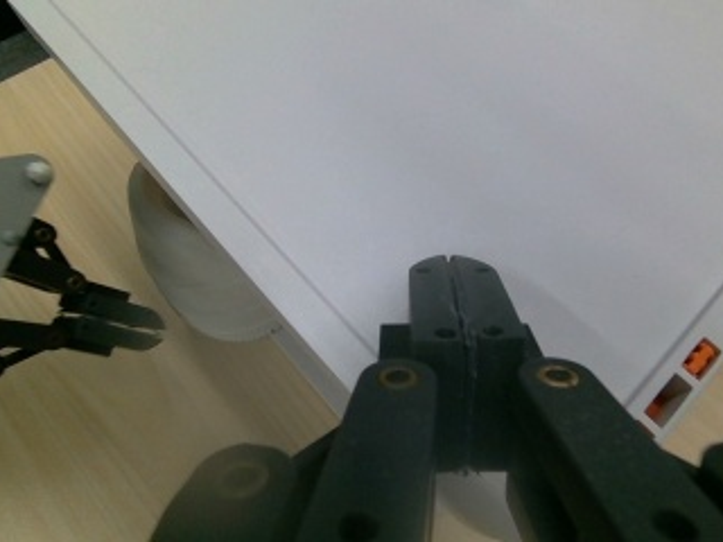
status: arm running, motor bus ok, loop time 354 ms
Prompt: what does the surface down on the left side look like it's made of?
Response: it looks like light wood or a wood-look laminate.

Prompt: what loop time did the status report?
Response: the loop time was 354 ms.

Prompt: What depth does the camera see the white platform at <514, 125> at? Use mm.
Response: about 142 mm

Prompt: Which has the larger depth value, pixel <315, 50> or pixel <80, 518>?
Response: pixel <80, 518>

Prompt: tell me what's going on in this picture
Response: a closed dark gripper points at a large white panel raised over a wood-look surface, with another gripper off to the left near a pale rounded object.

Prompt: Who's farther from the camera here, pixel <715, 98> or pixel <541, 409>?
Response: pixel <715, 98>

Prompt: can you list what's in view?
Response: there are two dark grippers, a big white panel, a pale rounded object partly under it, some small orange bits in slots and a light wood-look surface.

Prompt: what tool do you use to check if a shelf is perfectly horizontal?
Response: a spirit level

